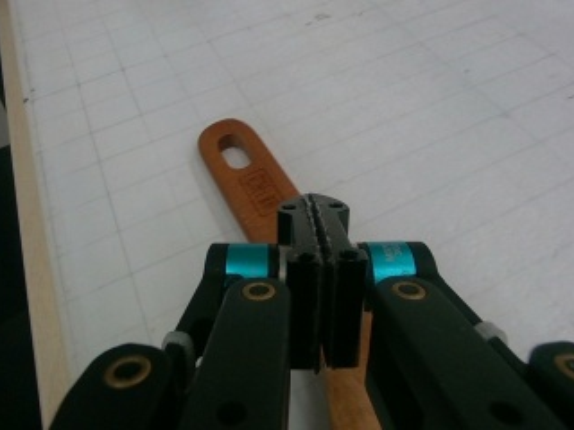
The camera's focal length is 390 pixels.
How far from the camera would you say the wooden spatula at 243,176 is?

149 mm

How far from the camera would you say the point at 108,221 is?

147 mm

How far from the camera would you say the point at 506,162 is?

158 mm

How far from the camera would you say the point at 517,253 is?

136 mm

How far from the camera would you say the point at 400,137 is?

167 mm

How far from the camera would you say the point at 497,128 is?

168 mm

